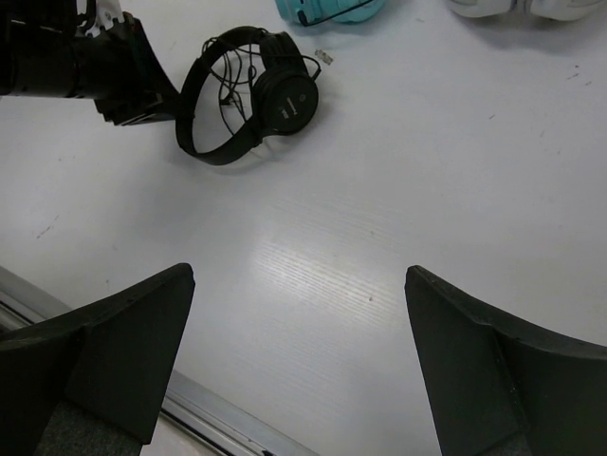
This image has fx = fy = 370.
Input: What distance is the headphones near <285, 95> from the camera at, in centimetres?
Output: 36.6 cm
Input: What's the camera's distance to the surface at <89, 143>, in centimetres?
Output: 51.3 cm
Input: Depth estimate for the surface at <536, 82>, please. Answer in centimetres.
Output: 35.3 cm
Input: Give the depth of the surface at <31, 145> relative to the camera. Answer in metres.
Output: 0.550 m
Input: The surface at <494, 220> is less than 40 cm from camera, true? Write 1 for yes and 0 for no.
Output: 1
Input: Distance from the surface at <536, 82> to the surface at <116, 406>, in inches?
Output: 16.3 in
